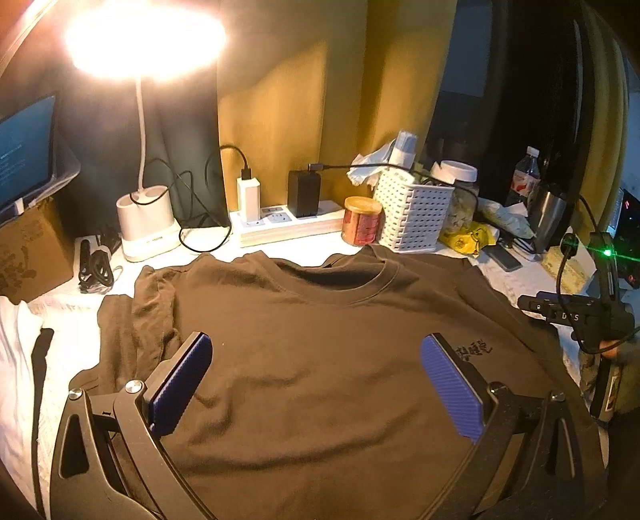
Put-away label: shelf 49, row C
For this image, is the lit desk lamp at [146, 216] less than 100 mm away from the camera? Answer yes or no.
no
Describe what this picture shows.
A dark brown T-shirt is spread out on a table in front of gripper jaws, with a lit lamp, a power strip, a white basket and other small items behind it.
depth from camera for the brown T-shirt at [320, 360]
Somewhere near 202 mm.
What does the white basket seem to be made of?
The white basket seems to be made of plastic.
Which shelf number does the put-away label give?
The label gives shelf 49.
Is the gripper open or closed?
It is open.
What distance separates the white basket at [414, 212] from the camera?
It's roughly 309 mm from the lens.
